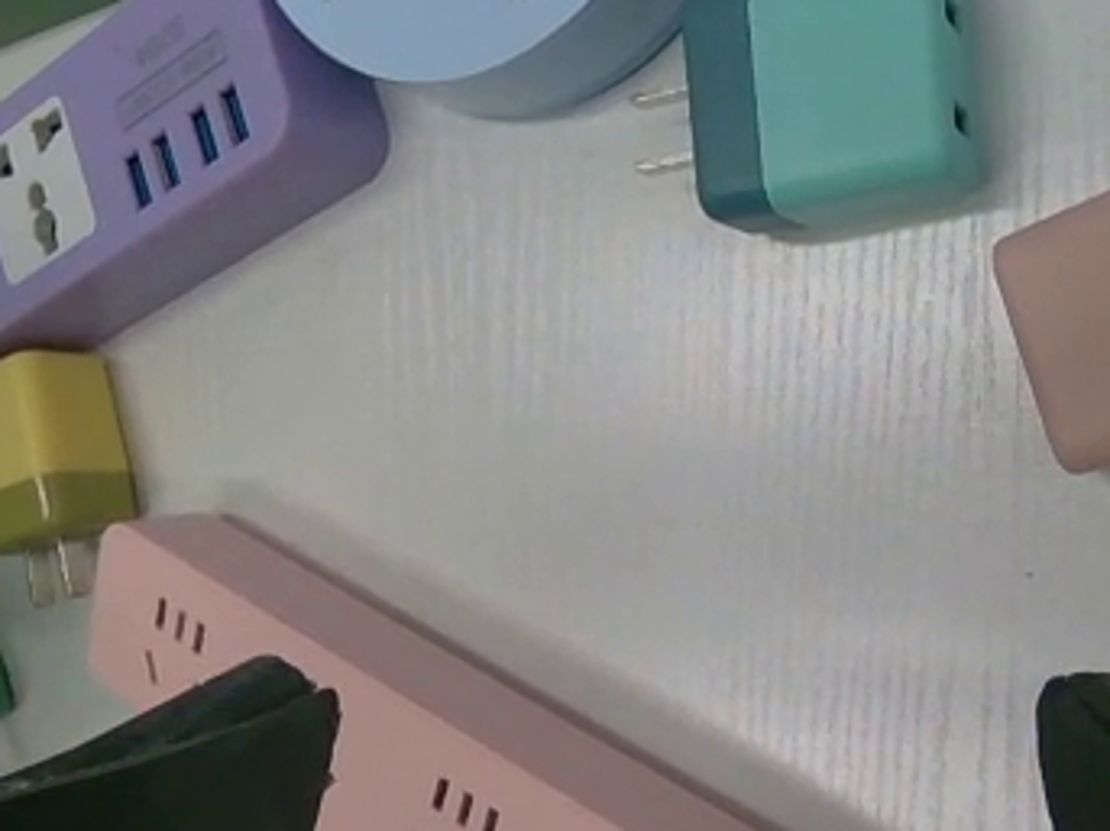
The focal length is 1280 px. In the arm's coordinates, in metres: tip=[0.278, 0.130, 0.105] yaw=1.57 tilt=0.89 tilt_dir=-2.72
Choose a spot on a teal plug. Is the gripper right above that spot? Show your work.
Teal plug: pixel (833, 92)
Where the gripper would land: (923, 601)
Error right in the image ≈ -0.008 m
Error up in the image ≈ 0.087 m
Image right, in the arm's axes = (cos(yaw), sin(yaw)) = (cos(1.57), sin(1.57)) = (0.001, 1.000)
Image up, in the arm's axes = (-sin(yaw), cos(yaw)) = (-1.000, 0.001)
Move = error right × image right + error up × image up = -0.008 × (0.001, 1.000) + 0.087 × (-1.000, 0.001) = (-0.087, -0.008) m
Target = tip + move = (0.278, 0.130) + (-0.087, -0.008) = (0.191, 0.122) m
Length of the move = √((-0.087)² + (-0.008)²) = 0.087 m
Lined up (within 0.02 m)? 0.087 ≥ 0.02, so no
